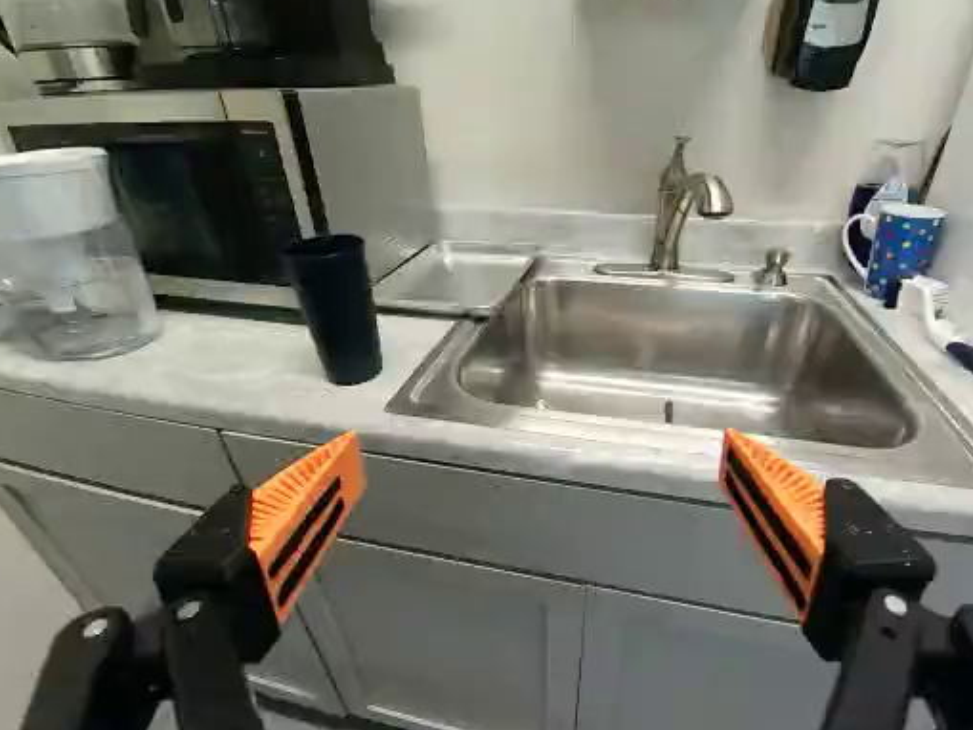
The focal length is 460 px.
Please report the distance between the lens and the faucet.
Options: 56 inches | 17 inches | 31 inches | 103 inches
31 inches
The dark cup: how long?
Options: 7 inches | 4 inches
7 inches
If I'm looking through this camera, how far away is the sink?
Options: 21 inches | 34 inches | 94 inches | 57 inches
34 inches
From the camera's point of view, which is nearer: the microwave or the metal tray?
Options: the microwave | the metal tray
the microwave
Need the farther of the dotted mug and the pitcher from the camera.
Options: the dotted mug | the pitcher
the dotted mug
